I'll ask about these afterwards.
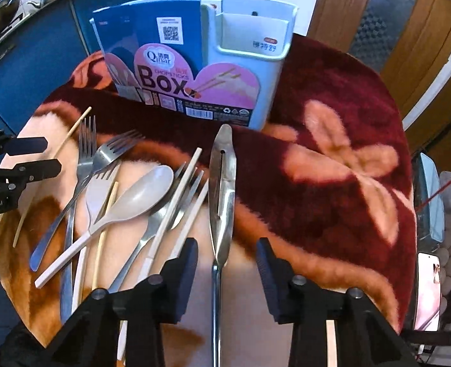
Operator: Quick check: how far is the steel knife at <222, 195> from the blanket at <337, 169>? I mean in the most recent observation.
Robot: about 4.3 in
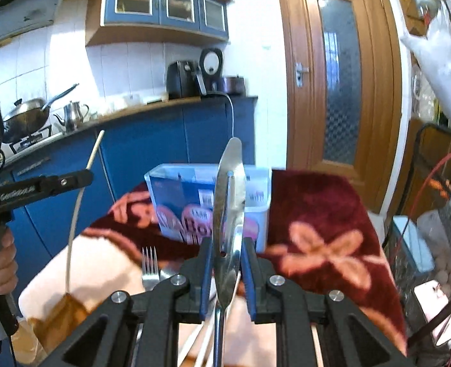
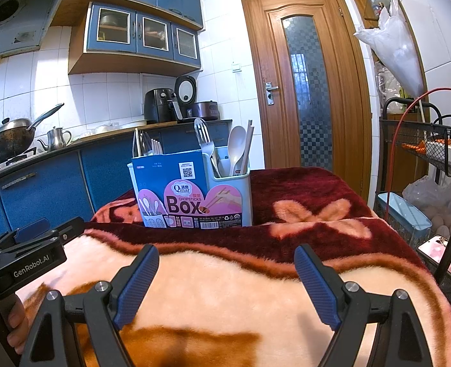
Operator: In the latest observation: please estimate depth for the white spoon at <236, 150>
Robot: about 11.8 in
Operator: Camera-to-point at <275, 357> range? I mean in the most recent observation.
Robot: about 3.6 in
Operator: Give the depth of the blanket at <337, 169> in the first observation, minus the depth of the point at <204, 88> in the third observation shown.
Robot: -58.5 in
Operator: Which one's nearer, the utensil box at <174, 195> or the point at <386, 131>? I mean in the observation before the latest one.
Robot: the utensil box at <174, 195>
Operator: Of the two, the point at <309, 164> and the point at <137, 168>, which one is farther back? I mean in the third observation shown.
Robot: the point at <309, 164>
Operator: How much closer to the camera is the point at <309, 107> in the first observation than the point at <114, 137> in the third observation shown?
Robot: 21.8 in
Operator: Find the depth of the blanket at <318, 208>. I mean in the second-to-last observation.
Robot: about 14.5 in
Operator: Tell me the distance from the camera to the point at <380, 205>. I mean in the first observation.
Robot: about 5.8 in
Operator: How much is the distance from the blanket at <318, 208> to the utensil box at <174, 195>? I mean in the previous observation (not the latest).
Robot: about 11.0 in
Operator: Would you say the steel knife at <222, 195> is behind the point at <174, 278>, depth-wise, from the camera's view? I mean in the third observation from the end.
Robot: yes
